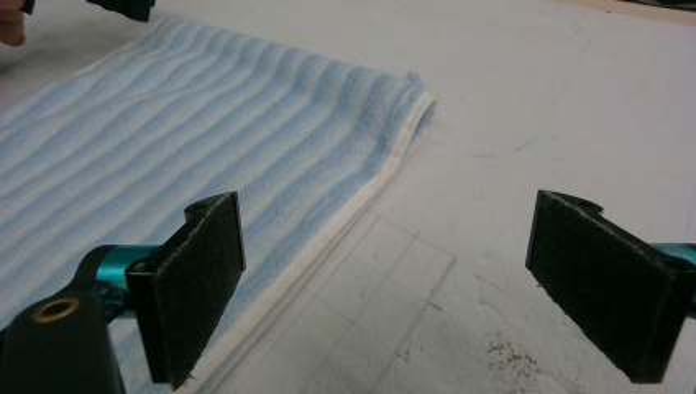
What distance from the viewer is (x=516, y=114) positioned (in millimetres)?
208

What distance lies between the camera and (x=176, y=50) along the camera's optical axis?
296 mm

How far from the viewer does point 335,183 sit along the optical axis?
0.18 m

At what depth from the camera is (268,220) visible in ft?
0.57

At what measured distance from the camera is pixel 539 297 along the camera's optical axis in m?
0.14

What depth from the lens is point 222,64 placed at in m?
0.27

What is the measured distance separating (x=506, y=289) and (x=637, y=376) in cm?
7.6

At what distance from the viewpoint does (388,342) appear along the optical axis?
13.3 centimetres

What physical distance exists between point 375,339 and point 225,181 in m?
0.11

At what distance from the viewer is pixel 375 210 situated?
0.17m

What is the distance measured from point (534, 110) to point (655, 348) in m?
0.17

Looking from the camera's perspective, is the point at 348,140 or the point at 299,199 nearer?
the point at 299,199

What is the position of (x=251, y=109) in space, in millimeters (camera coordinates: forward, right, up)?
(233, -62, 57)

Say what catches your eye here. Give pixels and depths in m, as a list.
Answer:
- hem (350,210): 0.173 m

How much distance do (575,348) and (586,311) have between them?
0.204 feet

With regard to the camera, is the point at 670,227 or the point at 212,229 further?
the point at 670,227

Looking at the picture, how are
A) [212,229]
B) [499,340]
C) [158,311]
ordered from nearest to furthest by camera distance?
[158,311], [212,229], [499,340]

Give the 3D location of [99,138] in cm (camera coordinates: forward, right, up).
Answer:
(22.6, -15.8, 3.7)
